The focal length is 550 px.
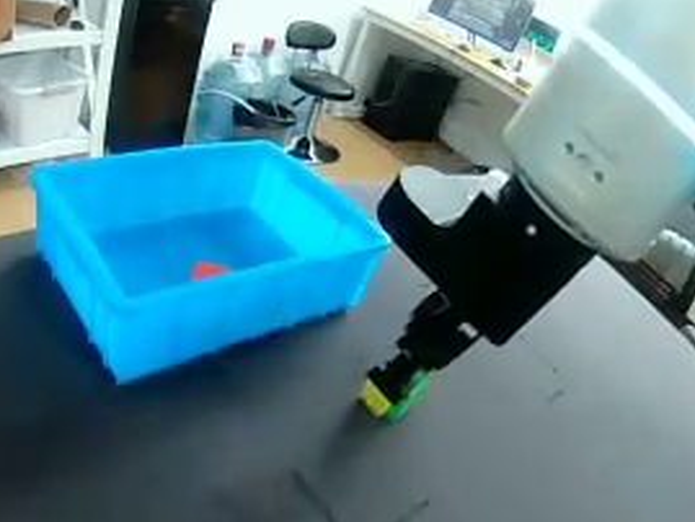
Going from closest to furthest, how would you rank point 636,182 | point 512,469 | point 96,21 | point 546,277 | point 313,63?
1. point 636,182
2. point 546,277
3. point 512,469
4. point 96,21
5. point 313,63

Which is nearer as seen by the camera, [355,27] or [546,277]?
[546,277]

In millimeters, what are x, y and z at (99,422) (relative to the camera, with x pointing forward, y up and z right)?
(283, -91, -144)

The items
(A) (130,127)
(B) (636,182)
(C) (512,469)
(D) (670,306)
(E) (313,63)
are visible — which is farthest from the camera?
(E) (313,63)

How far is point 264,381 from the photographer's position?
0.355m

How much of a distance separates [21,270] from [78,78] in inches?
61.72

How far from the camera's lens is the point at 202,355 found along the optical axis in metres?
0.353

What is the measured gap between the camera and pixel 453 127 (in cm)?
316.5

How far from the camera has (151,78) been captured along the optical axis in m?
1.898

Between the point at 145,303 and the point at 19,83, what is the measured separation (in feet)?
5.498

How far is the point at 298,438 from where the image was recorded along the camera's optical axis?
1.065 feet

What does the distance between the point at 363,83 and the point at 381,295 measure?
2.683m

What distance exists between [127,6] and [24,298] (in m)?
1.731

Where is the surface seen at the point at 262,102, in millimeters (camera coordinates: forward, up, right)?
(2212, 678, -336)

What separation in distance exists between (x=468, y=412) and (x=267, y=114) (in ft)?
6.533

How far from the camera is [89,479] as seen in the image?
0.251 m

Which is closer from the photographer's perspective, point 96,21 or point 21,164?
point 96,21

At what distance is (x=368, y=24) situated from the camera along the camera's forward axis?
108.31 inches

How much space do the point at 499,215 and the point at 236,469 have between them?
0.202 metres

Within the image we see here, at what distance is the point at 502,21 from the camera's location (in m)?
2.805

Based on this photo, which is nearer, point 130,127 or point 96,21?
point 96,21

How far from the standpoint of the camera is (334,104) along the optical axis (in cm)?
293.2

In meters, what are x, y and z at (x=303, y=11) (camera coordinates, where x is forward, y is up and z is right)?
(2.450, 1.223, -0.169)
